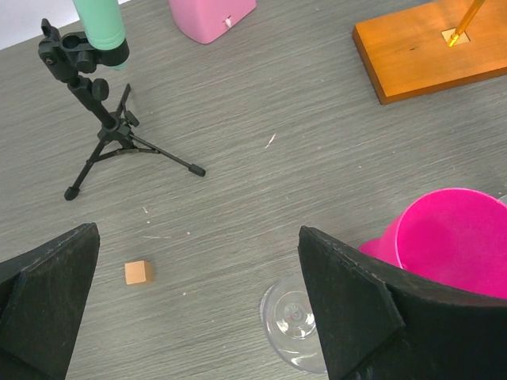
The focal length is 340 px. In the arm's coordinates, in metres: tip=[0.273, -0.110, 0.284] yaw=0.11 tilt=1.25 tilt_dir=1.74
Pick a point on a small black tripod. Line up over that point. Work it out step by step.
Small black tripod: pixel (69, 55)
Where the gripper would land: (241, 290)
Error right in the picture ≈ -0.122 m
Error up in the picture ≈ 0.176 m
Picture right, in the arm's axes = (cos(yaw), sin(yaw)) = (cos(0.11), sin(0.11)) = (0.994, 0.110)
Picture up, in the arm's axes = (-sin(yaw), cos(yaw)) = (-0.110, 0.994)
Move = error right × picture right + error up × picture up = -0.122 × (0.994, 0.110) + 0.176 × (-0.110, 0.994) = (-0.141, 0.162) m
Target = tip + move = (0.273, -0.110) + (-0.141, 0.162) = (0.132, 0.052) m
Length of the move = √((-0.141)² + 0.162²) = 0.215 m
Lined up to begin with (within 0.02 m)? 0.215 ≥ 0.02, so no
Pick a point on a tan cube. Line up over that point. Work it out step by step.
Tan cube: pixel (139, 275)
Where the gripper would land: (241, 290)
Error right in the picture ≈ -0.115 m
Error up in the picture ≈ 0.018 m
Picture right, in the arm's axes = (cos(yaw), sin(yaw)) = (cos(0.11), sin(0.11)) = (0.994, 0.110)
Picture up, in the arm's axes = (-sin(yaw), cos(yaw)) = (-0.110, 0.994)
Move = error right × picture right + error up × picture up = -0.115 × (0.994, 0.110) + 0.018 × (-0.110, 0.994) = (-0.116, 0.005) m
Target = tip + move = (0.273, -0.110) + (-0.116, 0.005) = (0.157, -0.105) m
Length of the move = √((-0.116)² + 0.005²) = 0.116 m
Lined up to begin with (within 0.02 m)? 0.116 ≥ 0.02, so no
